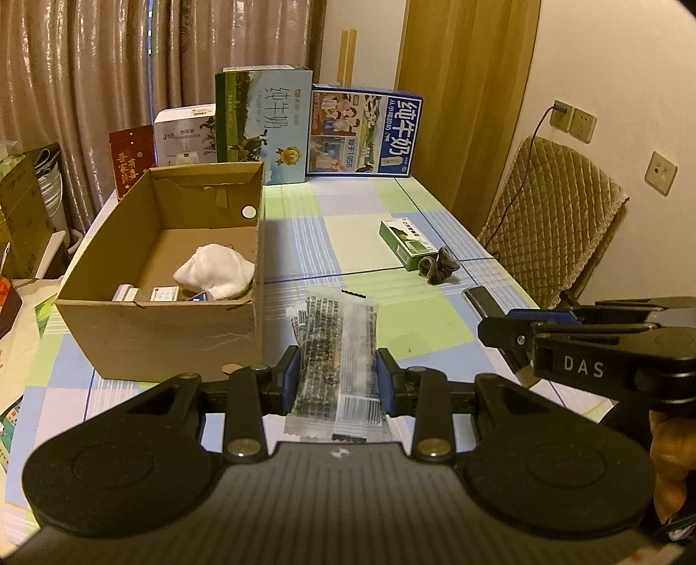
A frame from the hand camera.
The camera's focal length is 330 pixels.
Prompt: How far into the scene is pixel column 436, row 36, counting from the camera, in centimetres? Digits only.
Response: 68.5

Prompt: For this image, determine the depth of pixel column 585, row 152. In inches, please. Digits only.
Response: 28.0

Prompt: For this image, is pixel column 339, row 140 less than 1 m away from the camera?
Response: yes

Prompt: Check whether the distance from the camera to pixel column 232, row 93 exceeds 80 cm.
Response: no

